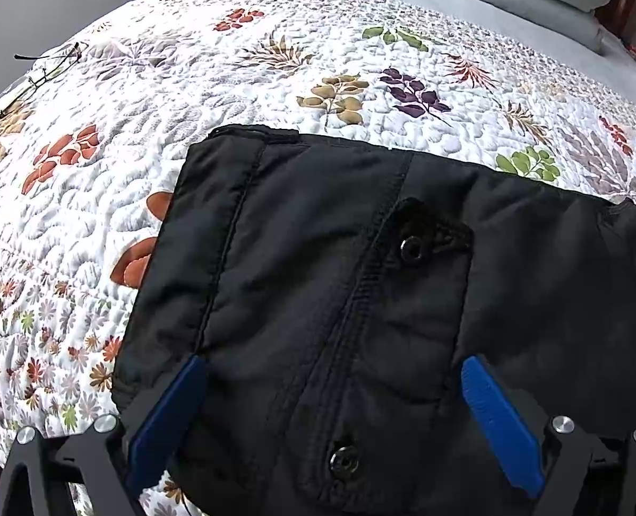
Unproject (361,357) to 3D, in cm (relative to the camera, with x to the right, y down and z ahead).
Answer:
(1.5, 3.3, 10.6)

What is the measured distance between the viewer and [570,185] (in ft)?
0.799

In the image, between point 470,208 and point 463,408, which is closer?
point 463,408

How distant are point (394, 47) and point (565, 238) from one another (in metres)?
0.327

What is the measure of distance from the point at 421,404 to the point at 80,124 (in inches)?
12.66

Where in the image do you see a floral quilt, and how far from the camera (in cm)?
(279, 53), 29.9 cm

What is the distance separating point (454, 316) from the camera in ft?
0.374

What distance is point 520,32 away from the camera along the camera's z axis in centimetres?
49.0

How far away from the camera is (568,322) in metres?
0.117

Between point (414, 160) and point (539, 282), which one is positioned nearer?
point (539, 282)

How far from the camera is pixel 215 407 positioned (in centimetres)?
10.0

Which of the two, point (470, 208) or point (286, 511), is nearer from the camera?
point (286, 511)

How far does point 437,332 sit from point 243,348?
6.9 cm

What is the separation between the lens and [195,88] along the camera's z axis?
0.820 ft

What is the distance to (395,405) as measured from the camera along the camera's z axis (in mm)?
99

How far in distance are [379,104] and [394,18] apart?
29.8 centimetres

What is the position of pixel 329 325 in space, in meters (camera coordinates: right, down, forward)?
(0.004, 0.023, 0.110)

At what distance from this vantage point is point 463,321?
0.113m
